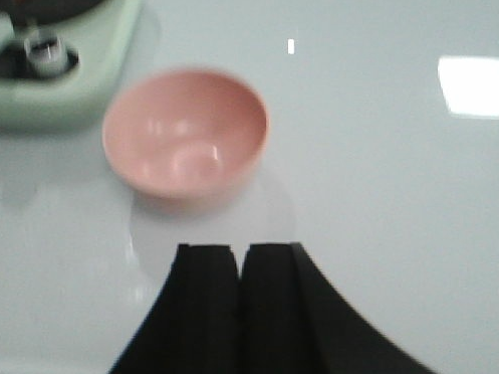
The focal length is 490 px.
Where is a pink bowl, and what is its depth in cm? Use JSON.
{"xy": [186, 133], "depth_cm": 45.1}
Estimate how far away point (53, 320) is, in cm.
35.1
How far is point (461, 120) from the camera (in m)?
0.476
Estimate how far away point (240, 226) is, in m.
0.400
